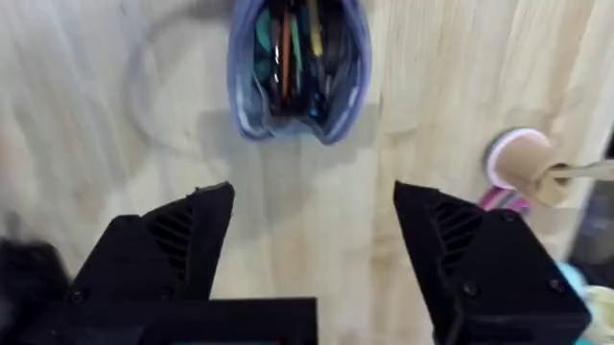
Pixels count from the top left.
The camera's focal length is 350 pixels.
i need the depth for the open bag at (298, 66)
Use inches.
12.4

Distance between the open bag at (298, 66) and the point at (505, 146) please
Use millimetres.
270

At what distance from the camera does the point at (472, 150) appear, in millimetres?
432

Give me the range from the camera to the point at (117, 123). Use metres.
0.352

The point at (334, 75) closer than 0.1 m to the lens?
no

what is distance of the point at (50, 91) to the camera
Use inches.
13.0

